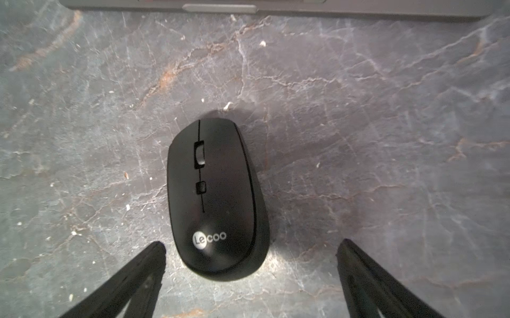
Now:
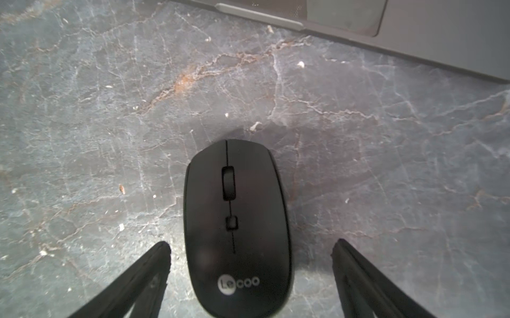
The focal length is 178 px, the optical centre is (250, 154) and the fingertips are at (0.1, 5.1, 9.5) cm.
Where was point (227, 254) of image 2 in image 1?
[197, 214]
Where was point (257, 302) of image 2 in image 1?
[226, 254]
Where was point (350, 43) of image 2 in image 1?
[305, 14]
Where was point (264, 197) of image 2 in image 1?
[228, 162]
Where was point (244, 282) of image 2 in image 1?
[213, 237]
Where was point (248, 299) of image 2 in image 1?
[217, 251]
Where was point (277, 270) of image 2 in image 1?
[242, 225]
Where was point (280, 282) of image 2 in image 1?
[246, 236]
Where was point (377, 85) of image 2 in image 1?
[336, 49]
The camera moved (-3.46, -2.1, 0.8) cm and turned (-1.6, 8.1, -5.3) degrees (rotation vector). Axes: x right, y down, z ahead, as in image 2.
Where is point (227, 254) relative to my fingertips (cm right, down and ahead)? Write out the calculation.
Same point in image 1: (197, 214)
Lens distortion: small
Without the rotation = (197, 214) rotated by (1.6, -8.1, 5.3) degrees = (163, 205)
Disparity in x = 163 - 227 = -64 px
Pixels from centre = 163 - 250 = -87 px
Depth = (focal length · move right - pixels from centre · move ahead) / disparity = (178 · (-3.46) - (-87) · 0.8) / (-64) = (-615.88 - (-69.6)) / (-64) = -546.28 / (-64) = 8.5 cm
Right of the camera ≈ -1.1 cm
Down from the camera ≈ 4.5 cm
From the fingertips = (right, down, depth) - fingertips = (-1.1, 4.5, 8.5) - (0.1, 5.1, 9.5) = (-1.2, -0.6, -1.0) cm
Would closing now pinch that exact spot? yes
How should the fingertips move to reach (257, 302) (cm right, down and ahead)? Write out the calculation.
Same point in image 1: (226, 254)
Lens distortion: small
Without the rotation = (226, 254) rotated by (1.6, -8.1, 5.3) degrees = (191, 247)
Disparity in x = 191 - 257 = -66 px
Pixels from centre = 191 - 250 = -59 px
Depth = (focal length · move right - pixels from centre · move ahead) / disparity = (178 · (-3.46) - (-59) · 0.8) / (-66) = (-615.88 - (-47.2)) / (-66) = -568.68 / (-66) = 8.6 cm
Right of the camera ≈ 0.3 cm
Down from the camera ≈ 6.7 cm
From the fingertips = (right, down, depth) - fingertips = (0.3, 6.7, 8.6) - (0.1, 5.1, 9.5) = (0.2, 1.6, -0.9) cm
Would closing now pinch that exact spot? maybe
